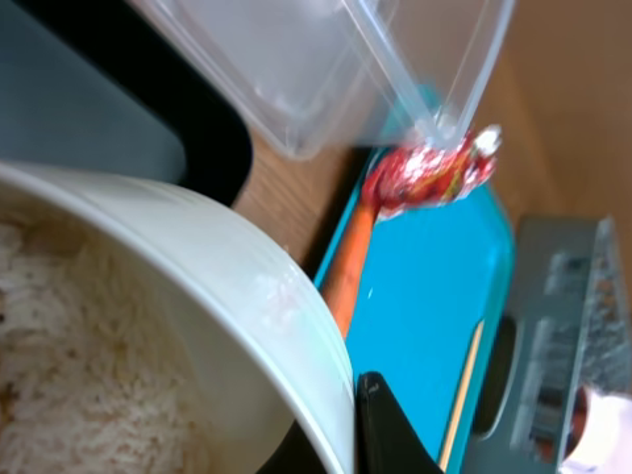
Euclidean distance the spot at (619, 344) to the spot at (242, 59) (m) ... 0.906
Euclidean distance the spot at (277, 108) to the spot at (291, 129) (m) ... 0.015
depth difference (the spot at (619, 344) farther than the spot at (277, 108)) (m) ... 0.541
viewer distance to the spot at (611, 37) (m) ... 0.479
depth margin the spot at (366, 321) over the spot at (242, 59) (m) ... 0.084
estimated 3D distance, the spot at (611, 37) to the spot at (366, 321) (m) ... 0.464
lens-to-spot at (291, 129) distance (m) ... 0.261
lens-to-spot at (485, 216) distance (m) ... 0.461
